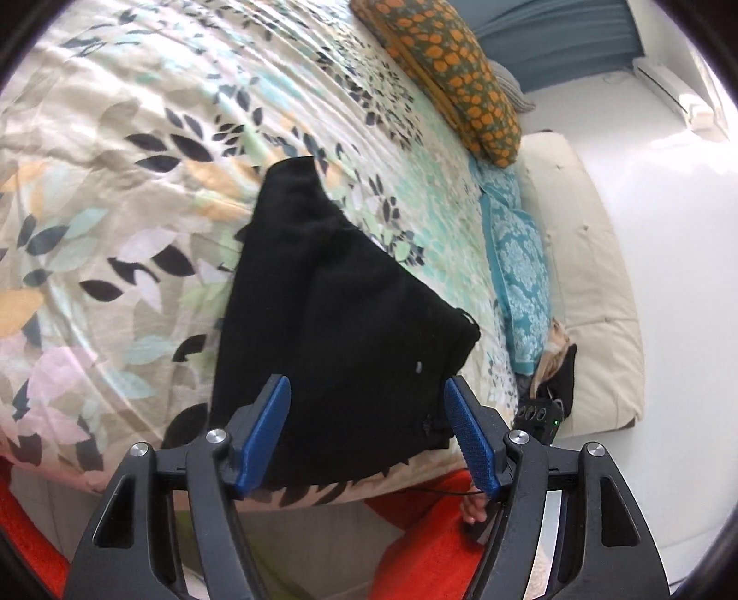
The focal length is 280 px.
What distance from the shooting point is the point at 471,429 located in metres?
0.084

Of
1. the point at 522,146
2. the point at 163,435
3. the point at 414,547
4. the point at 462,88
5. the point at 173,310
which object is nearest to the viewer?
the point at 163,435

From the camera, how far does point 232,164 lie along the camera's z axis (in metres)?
0.213

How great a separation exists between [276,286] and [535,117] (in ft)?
7.856

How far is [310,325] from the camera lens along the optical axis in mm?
220

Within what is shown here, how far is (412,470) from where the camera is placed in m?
0.335

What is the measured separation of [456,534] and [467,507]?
0.142ft

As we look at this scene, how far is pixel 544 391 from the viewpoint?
760mm

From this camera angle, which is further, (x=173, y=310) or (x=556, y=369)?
(x=556, y=369)

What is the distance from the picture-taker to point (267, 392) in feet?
0.330

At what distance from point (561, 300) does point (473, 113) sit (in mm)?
807

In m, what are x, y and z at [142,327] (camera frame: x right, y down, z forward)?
(-0.139, 0.013, 0.138)

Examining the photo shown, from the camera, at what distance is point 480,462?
2.86 inches

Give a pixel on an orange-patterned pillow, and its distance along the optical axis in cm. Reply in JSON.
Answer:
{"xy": [452, 69], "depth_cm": 68.5}

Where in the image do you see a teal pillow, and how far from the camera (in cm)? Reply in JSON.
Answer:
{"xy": [521, 272], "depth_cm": 84.7}

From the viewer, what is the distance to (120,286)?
12.9 centimetres

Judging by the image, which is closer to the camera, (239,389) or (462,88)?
(239,389)

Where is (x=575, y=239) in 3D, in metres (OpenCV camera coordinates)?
(0.919, -0.290, 0.970)

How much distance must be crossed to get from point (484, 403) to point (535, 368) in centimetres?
35.5

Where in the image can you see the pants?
(332,323)
